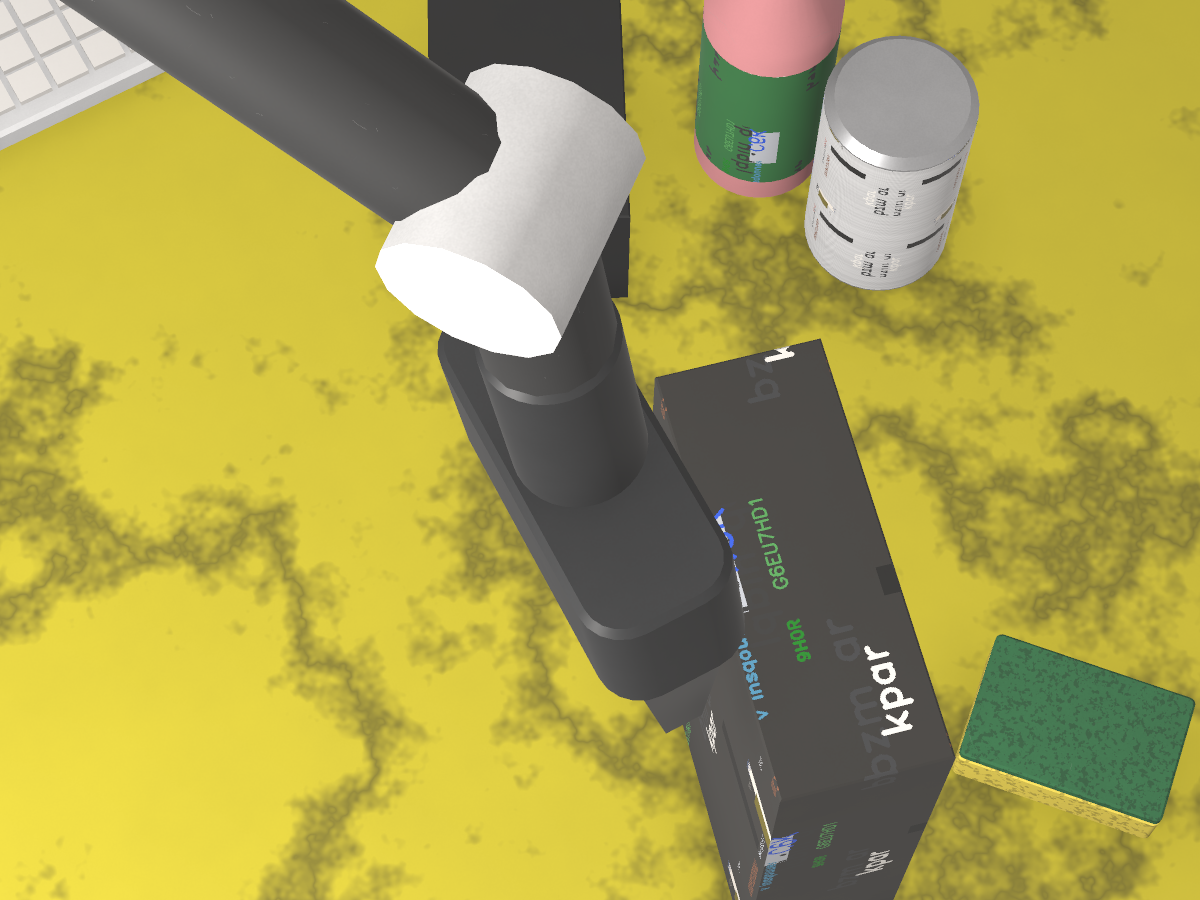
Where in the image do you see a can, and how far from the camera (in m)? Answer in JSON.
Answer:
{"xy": [889, 161], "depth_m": 1.148}

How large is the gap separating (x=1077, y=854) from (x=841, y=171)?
1.008ft

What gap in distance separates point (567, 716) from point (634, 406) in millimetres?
379

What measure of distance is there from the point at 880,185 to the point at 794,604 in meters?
0.266

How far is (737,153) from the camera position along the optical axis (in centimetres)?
124.3

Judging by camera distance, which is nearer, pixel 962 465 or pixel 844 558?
pixel 844 558

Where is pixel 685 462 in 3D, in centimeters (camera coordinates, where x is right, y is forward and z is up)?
(3.1, 98.3, -0.4)

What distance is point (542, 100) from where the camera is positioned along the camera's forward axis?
2.332ft

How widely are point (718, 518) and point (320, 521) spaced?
29.0 centimetres

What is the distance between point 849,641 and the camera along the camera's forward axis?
957 mm

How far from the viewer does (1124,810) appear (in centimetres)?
113.3

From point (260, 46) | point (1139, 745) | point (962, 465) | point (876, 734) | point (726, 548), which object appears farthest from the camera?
point (962, 465)

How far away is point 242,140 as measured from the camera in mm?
1287

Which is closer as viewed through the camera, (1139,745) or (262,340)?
(1139,745)

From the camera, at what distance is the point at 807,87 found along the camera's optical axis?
119.2cm

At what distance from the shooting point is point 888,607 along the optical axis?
96.2cm

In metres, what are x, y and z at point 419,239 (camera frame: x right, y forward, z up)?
(-0.046, 0.699, 0.054)

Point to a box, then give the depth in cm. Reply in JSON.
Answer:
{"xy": [819, 647], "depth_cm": 95.6}

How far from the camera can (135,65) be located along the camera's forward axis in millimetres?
1287
